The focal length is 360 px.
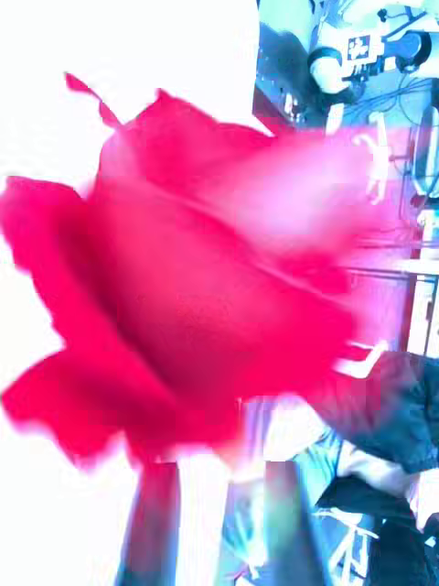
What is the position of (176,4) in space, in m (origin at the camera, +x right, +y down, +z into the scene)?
(-0.029, -0.222, 0.272)

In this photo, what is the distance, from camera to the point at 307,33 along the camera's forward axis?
1.561 m

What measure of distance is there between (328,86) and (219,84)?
1.507 meters

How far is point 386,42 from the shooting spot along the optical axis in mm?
1079

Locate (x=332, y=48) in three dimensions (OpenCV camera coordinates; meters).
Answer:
(0.445, -0.928, 1.345)

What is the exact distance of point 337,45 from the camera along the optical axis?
1.316m

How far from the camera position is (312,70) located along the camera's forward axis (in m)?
1.536

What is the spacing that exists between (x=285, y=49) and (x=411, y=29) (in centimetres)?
53.9

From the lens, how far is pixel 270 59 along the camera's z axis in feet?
4.633

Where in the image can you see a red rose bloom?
[184,302]

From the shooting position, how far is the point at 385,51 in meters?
1.085

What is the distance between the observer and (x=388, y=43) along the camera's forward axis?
1.078m

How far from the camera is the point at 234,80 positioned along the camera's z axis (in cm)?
33.8
